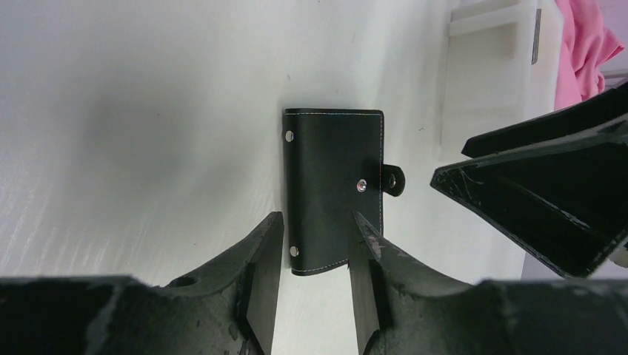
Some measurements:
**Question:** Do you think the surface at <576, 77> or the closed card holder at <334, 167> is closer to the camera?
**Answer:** the closed card holder at <334, 167>

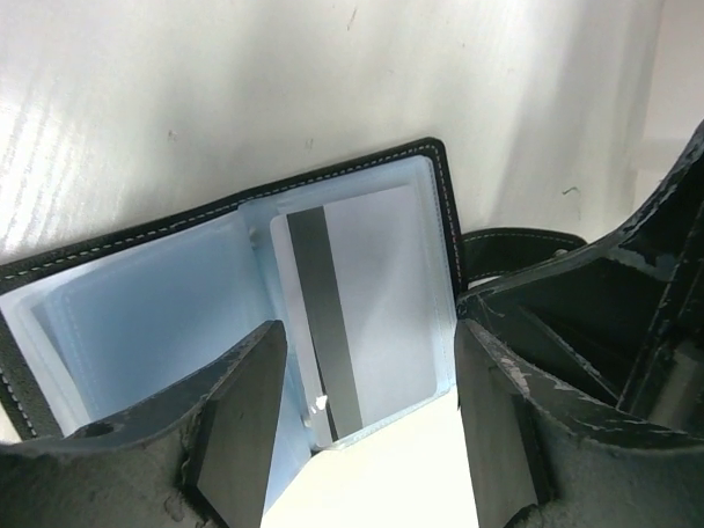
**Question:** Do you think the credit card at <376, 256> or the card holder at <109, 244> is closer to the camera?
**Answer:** the card holder

